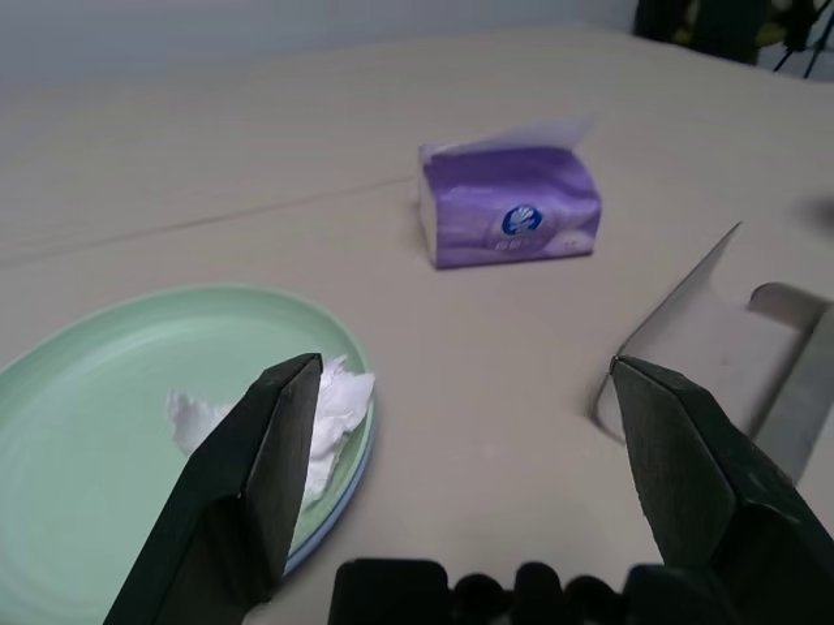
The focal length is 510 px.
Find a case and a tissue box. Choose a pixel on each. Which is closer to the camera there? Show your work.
Case: pixel (731, 341), depth ~ 29.6 cm
Tissue box: pixel (508, 206), depth ~ 33.4 cm
Compare the depths: 29.6 < 33.4
Closer to the camera: case
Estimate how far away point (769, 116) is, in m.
0.598
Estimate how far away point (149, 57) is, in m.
0.893
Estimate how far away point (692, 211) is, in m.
0.421
